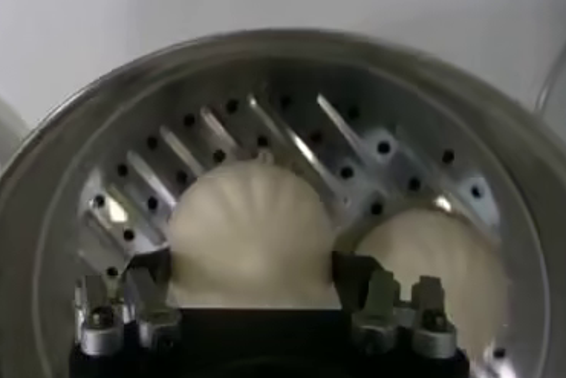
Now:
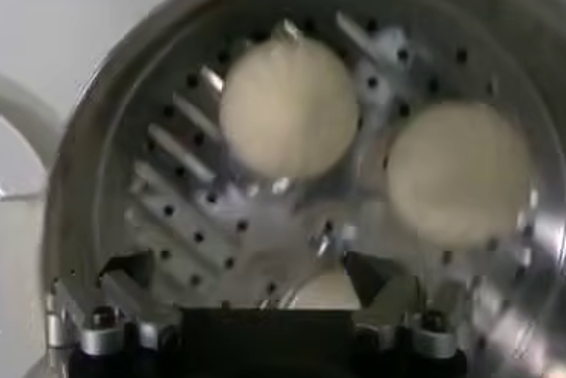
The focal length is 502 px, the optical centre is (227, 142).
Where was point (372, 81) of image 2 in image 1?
[347, 172]
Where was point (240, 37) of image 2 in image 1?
[210, 102]
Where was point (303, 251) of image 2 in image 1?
hidden
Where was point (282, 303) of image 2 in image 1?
out of view
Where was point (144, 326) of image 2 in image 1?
on the gripper
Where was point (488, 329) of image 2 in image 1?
out of view
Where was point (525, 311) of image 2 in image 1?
out of view
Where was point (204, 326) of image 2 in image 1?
on the gripper
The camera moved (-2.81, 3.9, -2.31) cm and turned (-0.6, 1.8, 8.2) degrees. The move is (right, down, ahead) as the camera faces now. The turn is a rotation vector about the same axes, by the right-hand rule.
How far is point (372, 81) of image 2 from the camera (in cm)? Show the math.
Match in image 1: (347, 172)
Lens distortion: small
With the camera's turn undone = (347, 172) rotated by (0.6, -1.8, -8.2) degrees = (333, 150)
Shift in y = 150 - 81 = 69 px
Pixels from centre = 150 - 142 = 8 px
Depth = (focal length × move down - pixels from centre × move ahead) / shift = (502 × 3.9 - 8 × (-2.31)) / 69 = (1957.8 - (-18.48)) / 69 = 1976.28 / 69 = 28.6 cm
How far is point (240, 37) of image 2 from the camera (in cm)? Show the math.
Match in image 1: (210, 102)
Lens distortion: small
With the camera's turn undone = (210, 102) rotated by (0.6, -1.8, -8.2) degrees = (188, 101)
Shift in y = 101 - 37 = 64 px
Pixels from centre = 101 - 142 = -41 px
Depth = (focal length × move down - pixels from centre × move ahead) / shift = (502 × 3.9 - (-41) × (-2.31)) / 64 = (1957.8 - 94.71) / 64 = 1863.09 / 64 = 29.1 cm
